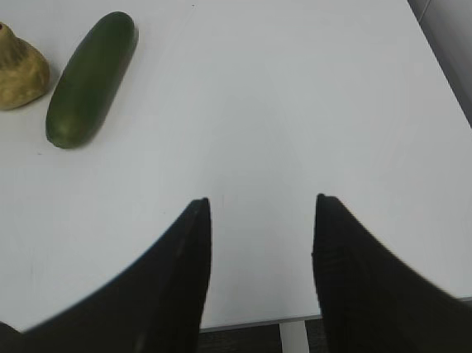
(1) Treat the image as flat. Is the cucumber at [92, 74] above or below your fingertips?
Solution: Above
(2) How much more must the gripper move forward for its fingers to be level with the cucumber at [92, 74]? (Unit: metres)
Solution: Approximately 0.290 m
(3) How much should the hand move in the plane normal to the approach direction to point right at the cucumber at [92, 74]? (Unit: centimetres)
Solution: Left: 15.8 cm; down: 3.2 cm
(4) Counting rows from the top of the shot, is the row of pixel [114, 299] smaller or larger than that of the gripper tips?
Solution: Larger
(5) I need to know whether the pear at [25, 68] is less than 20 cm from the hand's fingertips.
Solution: No
